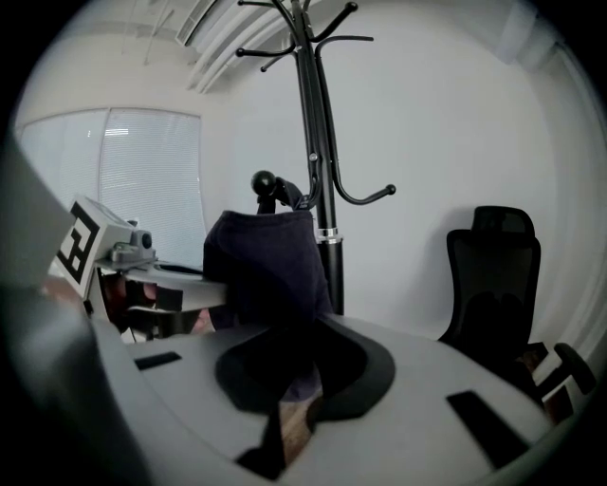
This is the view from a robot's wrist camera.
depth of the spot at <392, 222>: 0.715 m
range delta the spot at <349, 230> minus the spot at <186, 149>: -0.281 m
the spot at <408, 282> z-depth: 0.724 m
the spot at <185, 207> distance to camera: 1.244 m
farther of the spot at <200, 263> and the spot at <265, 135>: The spot at <200, 263>
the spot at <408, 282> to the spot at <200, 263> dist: 1.938 m
